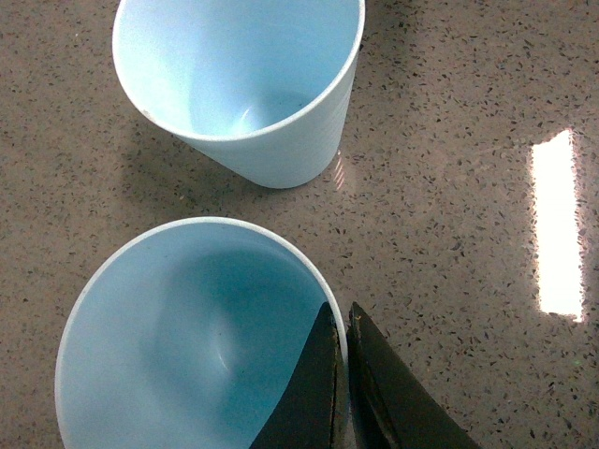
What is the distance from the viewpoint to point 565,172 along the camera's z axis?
0.557ft

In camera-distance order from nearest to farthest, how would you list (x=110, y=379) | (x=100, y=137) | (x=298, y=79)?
(x=110, y=379)
(x=298, y=79)
(x=100, y=137)

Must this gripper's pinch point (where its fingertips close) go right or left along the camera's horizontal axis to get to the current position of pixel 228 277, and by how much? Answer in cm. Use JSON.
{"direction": "left", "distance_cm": 3.8}

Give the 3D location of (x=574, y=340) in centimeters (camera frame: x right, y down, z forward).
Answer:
(11.6, 4.7, 15.7)

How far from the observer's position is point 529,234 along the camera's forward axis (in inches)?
6.57

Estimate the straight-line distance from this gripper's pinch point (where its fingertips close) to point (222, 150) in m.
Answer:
0.054

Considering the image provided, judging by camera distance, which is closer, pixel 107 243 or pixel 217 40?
pixel 217 40

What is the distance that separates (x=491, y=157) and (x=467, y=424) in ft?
0.392

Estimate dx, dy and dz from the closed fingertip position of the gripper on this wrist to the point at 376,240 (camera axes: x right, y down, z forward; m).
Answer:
(0.026, -0.013, 0.073)

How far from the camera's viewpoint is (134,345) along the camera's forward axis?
0.387 ft

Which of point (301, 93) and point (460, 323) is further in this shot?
point (301, 93)

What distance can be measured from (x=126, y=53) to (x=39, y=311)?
14.9 centimetres

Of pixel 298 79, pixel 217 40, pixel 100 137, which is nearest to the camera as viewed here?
pixel 217 40

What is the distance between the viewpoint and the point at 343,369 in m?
0.083

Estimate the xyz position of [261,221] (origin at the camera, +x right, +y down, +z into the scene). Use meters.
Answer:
(-0.019, -0.004, 0.185)

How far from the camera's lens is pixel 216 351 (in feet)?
0.520

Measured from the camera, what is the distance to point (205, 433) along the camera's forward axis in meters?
0.126

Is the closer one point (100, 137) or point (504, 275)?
point (504, 275)

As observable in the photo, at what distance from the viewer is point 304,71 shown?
172mm

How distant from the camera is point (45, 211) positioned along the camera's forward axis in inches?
7.98

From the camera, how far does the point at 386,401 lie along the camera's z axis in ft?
0.214

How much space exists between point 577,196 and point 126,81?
0.188m

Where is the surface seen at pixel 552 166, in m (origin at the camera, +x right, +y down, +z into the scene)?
(0.117, -0.029, 0.171)

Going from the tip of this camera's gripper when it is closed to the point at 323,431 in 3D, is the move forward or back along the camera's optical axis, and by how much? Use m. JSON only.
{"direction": "back", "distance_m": 0.043}

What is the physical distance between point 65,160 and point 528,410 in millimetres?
259

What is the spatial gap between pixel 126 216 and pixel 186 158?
44 millimetres

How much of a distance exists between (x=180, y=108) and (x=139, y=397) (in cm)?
10.3
